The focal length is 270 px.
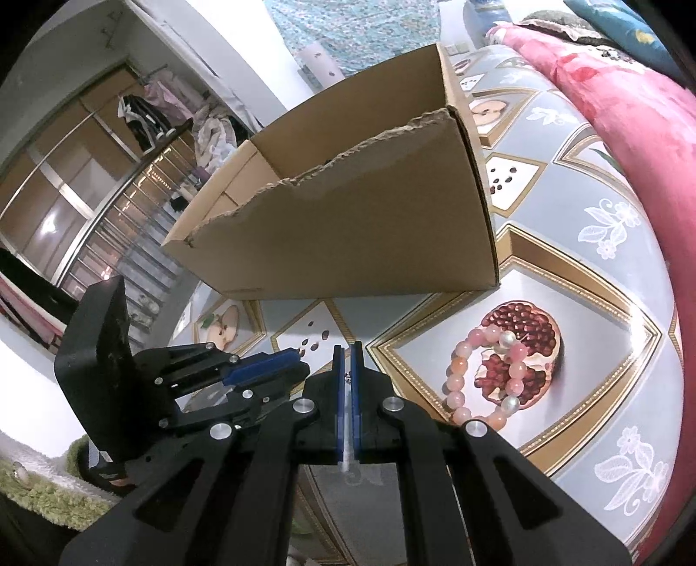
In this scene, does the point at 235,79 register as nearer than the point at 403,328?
No

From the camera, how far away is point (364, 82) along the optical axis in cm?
23.4

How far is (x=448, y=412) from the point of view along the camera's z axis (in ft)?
0.409

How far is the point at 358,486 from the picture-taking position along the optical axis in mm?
124

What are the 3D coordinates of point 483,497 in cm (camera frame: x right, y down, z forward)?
(3.2, 4.8, 4.1)

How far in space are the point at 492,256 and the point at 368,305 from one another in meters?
0.098

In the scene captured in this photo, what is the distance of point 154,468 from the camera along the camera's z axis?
43 millimetres

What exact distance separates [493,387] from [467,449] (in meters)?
0.078

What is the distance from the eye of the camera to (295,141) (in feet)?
1.087

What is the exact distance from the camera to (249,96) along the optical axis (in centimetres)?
149.5

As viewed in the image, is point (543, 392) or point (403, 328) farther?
point (403, 328)

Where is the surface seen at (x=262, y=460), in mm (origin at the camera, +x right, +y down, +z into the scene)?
(-20, 42, 53)

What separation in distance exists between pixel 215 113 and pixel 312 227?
90.89 inches

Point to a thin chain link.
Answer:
[346,376]

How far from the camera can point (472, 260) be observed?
0.130 meters

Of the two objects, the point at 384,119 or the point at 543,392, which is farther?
the point at 384,119

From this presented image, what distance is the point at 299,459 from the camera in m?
0.063

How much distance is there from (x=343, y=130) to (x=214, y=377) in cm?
30.9
